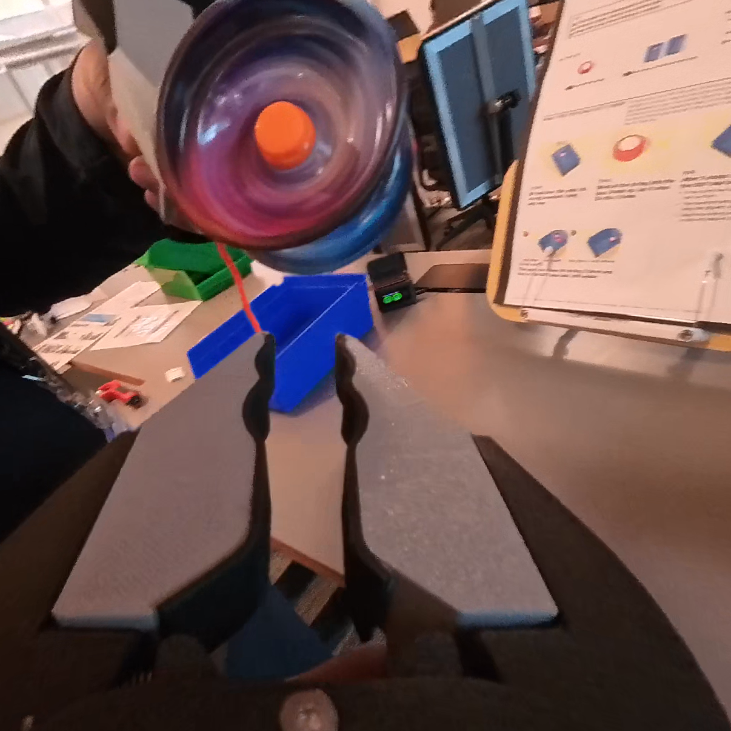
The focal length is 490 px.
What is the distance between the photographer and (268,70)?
107mm

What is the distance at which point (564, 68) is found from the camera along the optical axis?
27.89 inches

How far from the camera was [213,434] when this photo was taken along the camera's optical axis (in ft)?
0.297

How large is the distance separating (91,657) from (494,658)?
0.049 meters

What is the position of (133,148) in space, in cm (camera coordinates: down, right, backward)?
(-10.2, -11.2, -22.2)

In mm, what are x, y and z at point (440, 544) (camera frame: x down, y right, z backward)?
(27, 10, -74)

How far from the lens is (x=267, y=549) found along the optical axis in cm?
7.9

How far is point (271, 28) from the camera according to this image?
105 millimetres

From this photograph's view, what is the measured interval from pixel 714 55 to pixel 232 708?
0.765m

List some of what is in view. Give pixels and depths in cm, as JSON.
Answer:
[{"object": "tabletop", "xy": [544, 433], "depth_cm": 60.0}, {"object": "clipboard stand", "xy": [670, 156], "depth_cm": 61.9}]

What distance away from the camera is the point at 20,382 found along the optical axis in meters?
0.217

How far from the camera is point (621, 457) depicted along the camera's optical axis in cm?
54.6

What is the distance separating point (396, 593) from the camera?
0.068 metres

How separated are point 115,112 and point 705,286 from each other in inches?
24.32
